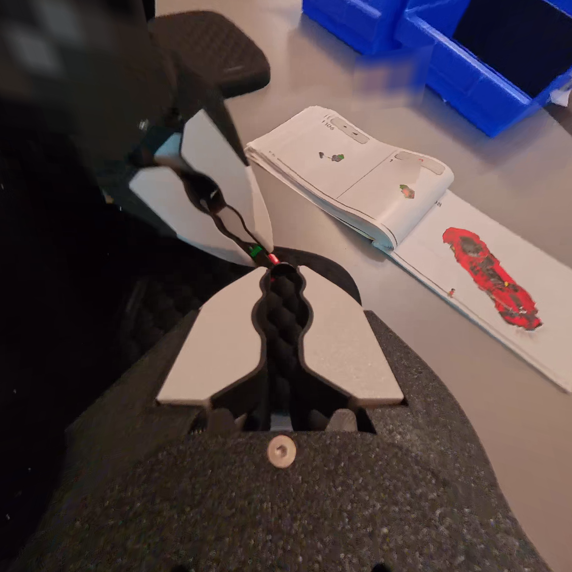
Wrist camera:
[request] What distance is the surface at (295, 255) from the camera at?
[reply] approx. 19.7 cm
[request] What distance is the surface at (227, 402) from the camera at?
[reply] approx. 6.6 cm
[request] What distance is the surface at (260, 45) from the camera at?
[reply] approx. 36.4 cm
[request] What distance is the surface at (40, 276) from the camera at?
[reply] approx. 17.6 cm
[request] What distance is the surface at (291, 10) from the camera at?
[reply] approx. 42.3 cm
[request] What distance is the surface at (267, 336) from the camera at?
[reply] approx. 16.8 cm
